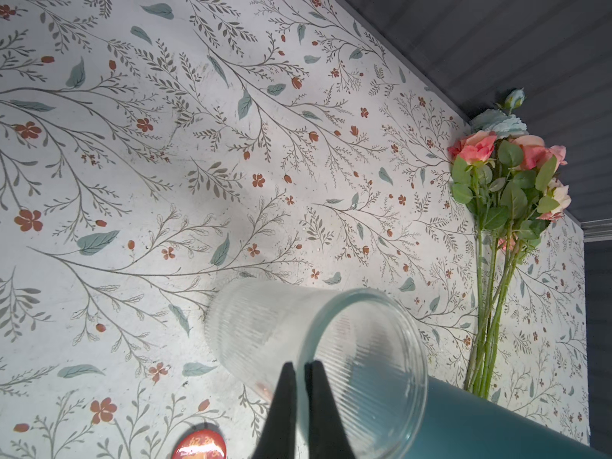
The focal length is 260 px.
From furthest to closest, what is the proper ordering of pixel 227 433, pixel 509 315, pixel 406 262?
pixel 509 315 → pixel 406 262 → pixel 227 433

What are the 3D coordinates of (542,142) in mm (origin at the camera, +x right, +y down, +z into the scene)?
(412, -141, 457)

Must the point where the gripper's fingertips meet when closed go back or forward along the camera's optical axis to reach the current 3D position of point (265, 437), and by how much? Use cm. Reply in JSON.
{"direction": "back", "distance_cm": 3.3}

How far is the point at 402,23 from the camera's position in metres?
0.462

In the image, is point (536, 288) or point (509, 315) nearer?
point (509, 315)

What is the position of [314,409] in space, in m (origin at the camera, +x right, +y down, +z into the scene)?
(0.002, 0.046, 0.070)

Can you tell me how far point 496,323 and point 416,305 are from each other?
18.3 centimetres

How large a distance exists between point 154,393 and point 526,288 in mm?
658

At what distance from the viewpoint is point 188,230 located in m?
0.268

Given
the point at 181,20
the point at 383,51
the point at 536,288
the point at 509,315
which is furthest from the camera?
the point at 536,288

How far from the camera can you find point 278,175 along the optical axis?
0.324 m

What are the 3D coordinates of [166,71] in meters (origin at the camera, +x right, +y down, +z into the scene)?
(-0.156, -0.164, 0.283)

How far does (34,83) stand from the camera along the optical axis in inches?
9.02

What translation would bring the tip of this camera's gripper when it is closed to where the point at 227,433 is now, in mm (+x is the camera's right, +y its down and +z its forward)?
(-76, 139, 160)

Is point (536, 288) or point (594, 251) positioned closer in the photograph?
point (536, 288)

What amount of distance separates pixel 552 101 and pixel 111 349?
0.758 metres

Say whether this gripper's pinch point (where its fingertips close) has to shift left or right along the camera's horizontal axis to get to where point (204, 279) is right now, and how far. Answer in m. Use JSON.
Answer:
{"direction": "left", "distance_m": 0.104}

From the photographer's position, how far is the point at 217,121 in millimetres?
300

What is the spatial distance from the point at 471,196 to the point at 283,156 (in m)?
0.365

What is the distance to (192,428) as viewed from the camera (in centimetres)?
24.1

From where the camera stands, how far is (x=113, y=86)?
0.257 m

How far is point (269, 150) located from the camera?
0.324 meters

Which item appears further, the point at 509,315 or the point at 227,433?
the point at 509,315

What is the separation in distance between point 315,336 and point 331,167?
0.957 feet

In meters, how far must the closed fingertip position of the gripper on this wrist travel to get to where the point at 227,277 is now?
0.201

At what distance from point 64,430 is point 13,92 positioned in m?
0.273

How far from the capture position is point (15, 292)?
0.203m
